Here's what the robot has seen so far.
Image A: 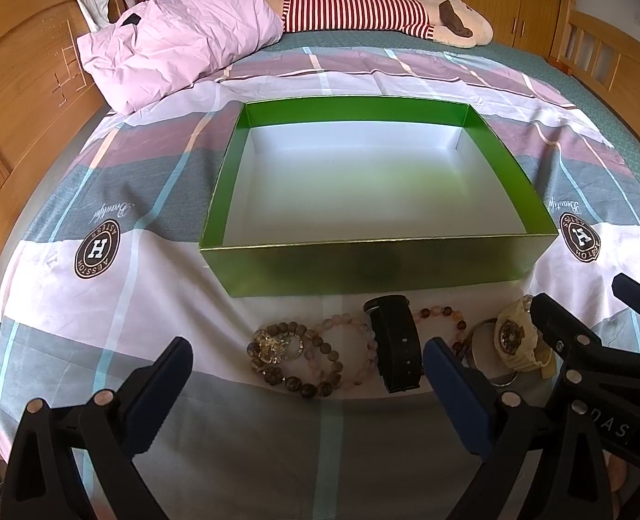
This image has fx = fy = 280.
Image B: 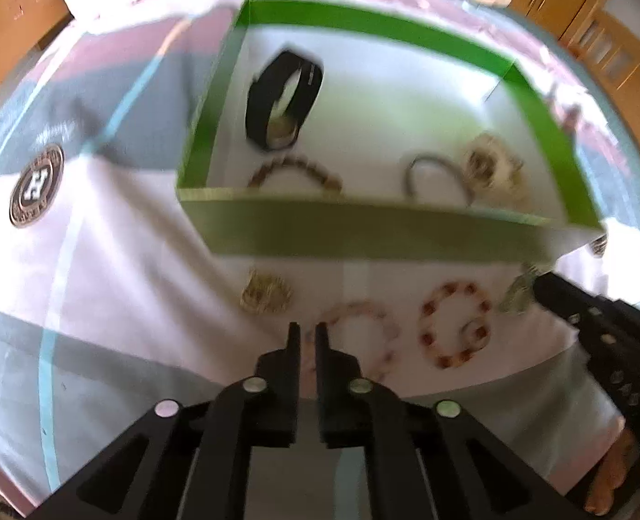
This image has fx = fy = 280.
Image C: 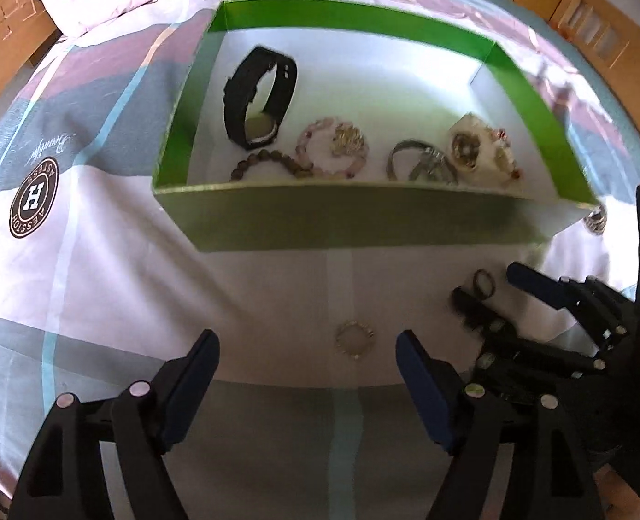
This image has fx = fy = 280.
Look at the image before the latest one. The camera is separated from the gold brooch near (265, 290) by 15 centimetres.
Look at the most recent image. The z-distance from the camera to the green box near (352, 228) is 14 centimetres.
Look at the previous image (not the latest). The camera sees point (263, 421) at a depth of 7 centimetres.
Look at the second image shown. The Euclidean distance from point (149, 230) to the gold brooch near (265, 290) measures 8 centimetres.
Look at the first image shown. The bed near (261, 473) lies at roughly 15 centimetres from the camera.
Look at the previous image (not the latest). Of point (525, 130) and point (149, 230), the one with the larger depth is point (525, 130).
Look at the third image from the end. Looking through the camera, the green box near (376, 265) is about 19 centimetres away.
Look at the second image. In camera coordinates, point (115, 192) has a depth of 15 centimetres.
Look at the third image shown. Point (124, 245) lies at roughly 15 centimetres from the camera.
